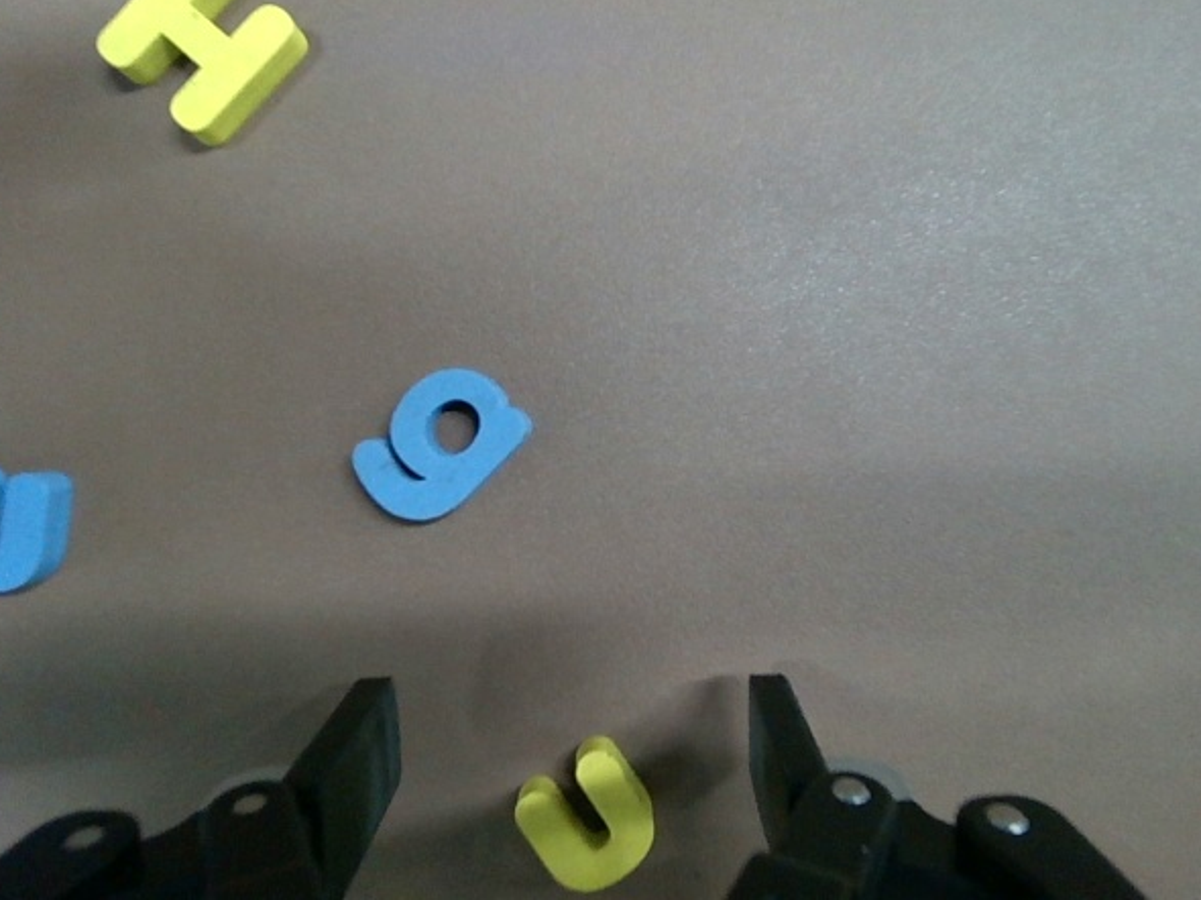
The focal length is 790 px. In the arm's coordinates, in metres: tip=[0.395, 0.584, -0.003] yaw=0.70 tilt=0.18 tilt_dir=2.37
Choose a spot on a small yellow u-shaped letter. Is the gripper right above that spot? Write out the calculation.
Small yellow u-shaped letter: pixel (625, 823)
Going straight down, the gripper lands at: (573, 701)
Offset right in the picture ≈ 0.010 m
Offset up in the picture ≈ -0.022 m
Picture right, in the arm's axes = (cos(yaw), sin(yaw)) = (cos(0.70), sin(0.70)) = (0.765, 0.644)
Picture up, in the arm's axes = (-sin(yaw), cos(yaw)) = (-0.644, 0.765)
Move = offset right * picture right + offset up * picture up = 0.010 * (0.765, 0.644) + (-0.022) * (-0.644, 0.765) = (0.022, -0.010) m
Goal = tip + move = (0.395, 0.584) + (0.022, -0.010) = (0.417, 0.574) m
Distance to move = sqrt(0.022^2 + (-0.010)^2) = 0.024 m
Lined up (within 0.02 m)? 0.024 >= 0.02, so no
